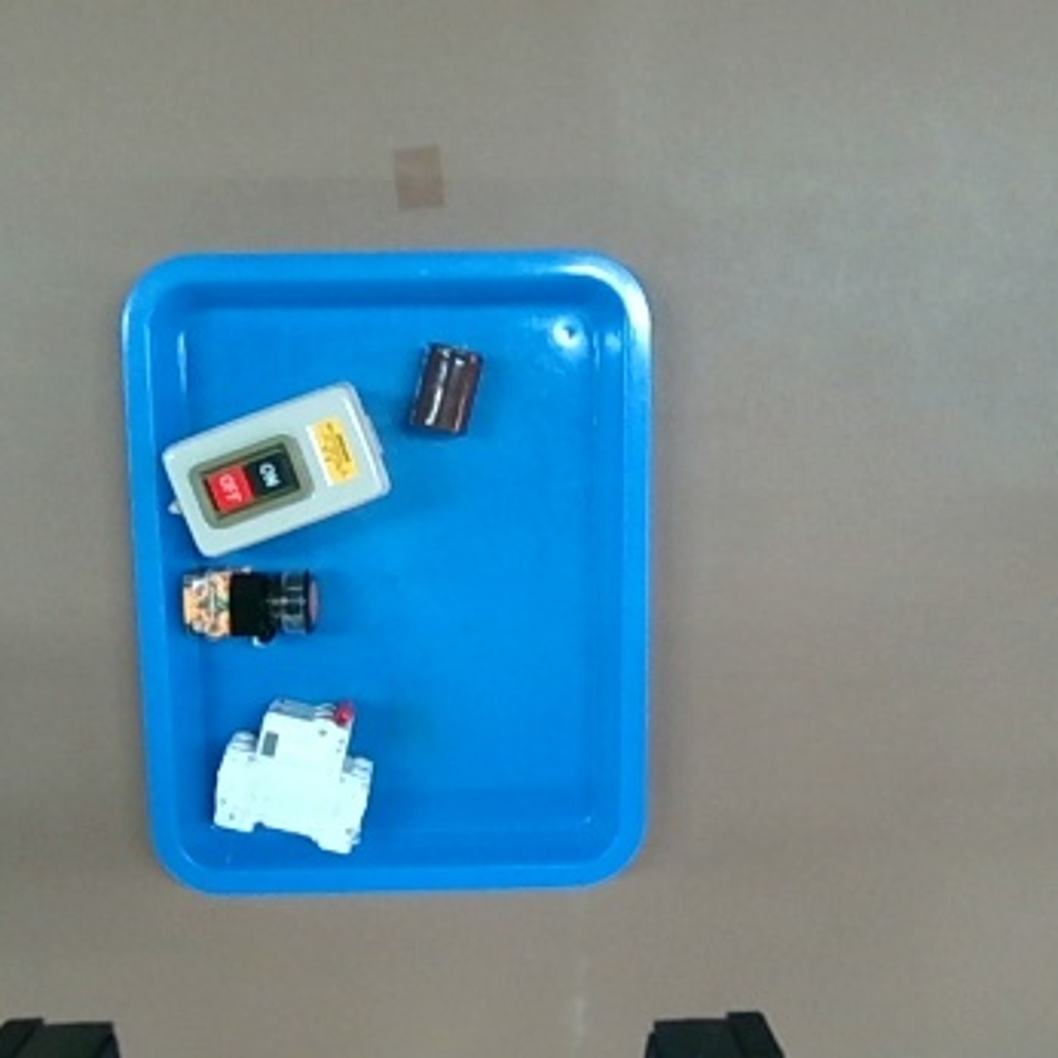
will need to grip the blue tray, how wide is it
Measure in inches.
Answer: 10.3
